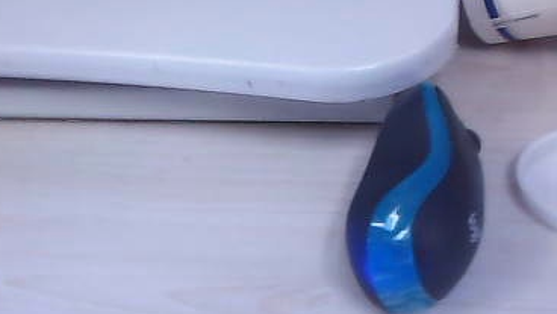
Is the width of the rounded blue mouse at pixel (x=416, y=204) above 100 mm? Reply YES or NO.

NO

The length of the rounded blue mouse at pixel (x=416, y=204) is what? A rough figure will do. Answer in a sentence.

I'd put the rounded blue mouse at pixel (x=416, y=204) at 80 mm.

